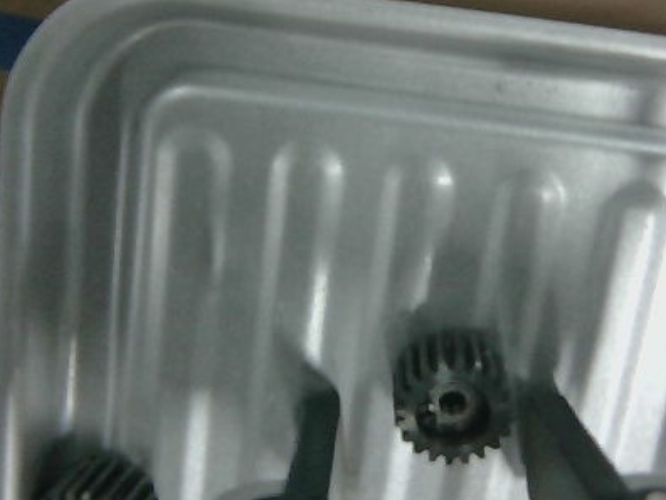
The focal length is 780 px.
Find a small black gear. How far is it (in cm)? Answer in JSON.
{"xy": [451, 384], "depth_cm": 13.9}
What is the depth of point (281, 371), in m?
0.15
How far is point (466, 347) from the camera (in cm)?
14.5
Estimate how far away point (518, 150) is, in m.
0.14
